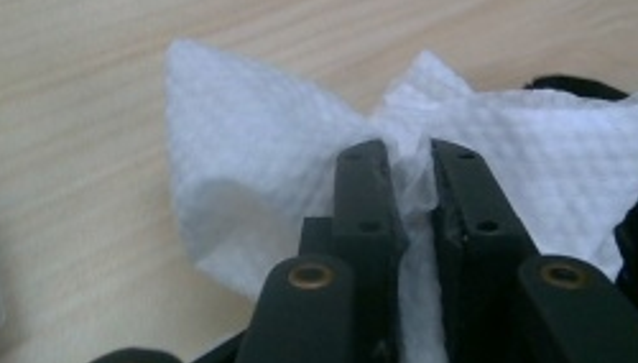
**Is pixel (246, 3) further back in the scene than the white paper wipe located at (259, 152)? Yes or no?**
Yes

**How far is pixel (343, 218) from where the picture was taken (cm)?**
7.1 cm

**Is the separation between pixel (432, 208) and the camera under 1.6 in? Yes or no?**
No

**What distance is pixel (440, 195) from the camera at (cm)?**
8.1 cm

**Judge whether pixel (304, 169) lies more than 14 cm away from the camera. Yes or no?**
No

